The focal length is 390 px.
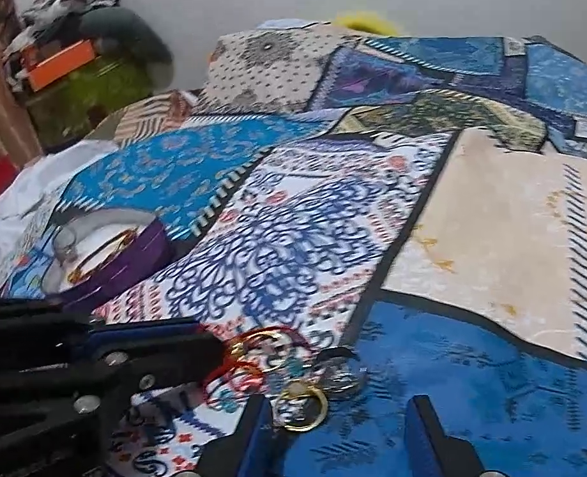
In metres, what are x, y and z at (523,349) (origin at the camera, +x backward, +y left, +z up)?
(-0.136, -0.093, -0.042)

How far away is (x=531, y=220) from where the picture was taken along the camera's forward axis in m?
0.220

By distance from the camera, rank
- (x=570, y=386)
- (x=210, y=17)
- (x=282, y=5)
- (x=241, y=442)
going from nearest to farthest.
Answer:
(x=241, y=442)
(x=570, y=386)
(x=282, y=5)
(x=210, y=17)

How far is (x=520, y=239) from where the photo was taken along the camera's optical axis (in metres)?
0.203

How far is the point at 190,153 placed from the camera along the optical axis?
40.1 cm

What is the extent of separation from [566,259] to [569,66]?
0.583 meters

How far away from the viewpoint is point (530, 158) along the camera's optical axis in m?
0.283

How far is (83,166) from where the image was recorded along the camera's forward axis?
0.931 m

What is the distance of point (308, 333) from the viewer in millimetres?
158

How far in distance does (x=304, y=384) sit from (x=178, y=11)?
71.60 inches

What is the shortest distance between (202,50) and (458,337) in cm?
178.5

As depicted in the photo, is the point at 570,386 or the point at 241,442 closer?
the point at 241,442

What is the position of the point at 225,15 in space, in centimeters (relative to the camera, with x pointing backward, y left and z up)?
(-146.6, 30.4, 95.7)

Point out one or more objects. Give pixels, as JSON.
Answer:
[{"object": "gold ring", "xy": [305, 399]}]

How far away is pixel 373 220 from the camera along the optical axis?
21.3 centimetres

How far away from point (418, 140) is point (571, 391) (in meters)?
0.203

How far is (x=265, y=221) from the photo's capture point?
21.9 cm

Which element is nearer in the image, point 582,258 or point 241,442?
point 241,442
